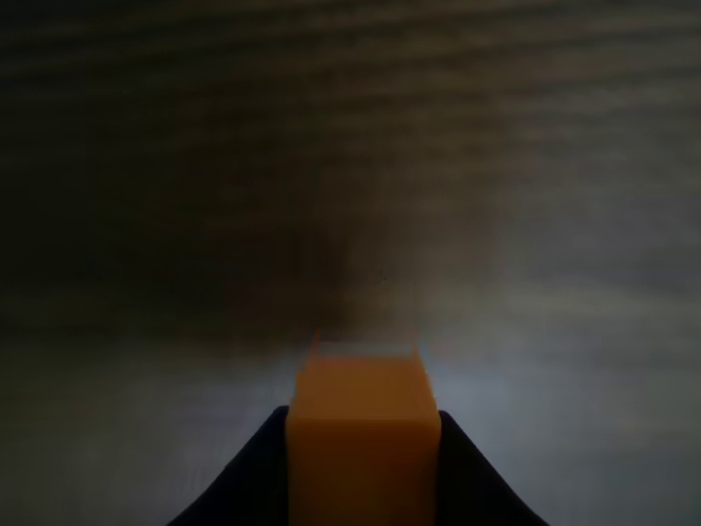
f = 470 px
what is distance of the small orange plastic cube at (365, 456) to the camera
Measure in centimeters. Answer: approx. 7.5 cm
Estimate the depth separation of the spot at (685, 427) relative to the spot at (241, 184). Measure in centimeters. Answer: approx. 2.4 cm
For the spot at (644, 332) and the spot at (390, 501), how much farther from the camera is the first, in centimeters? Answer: approx. 7.5 cm
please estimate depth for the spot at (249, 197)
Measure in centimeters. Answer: approx. 13.6 cm
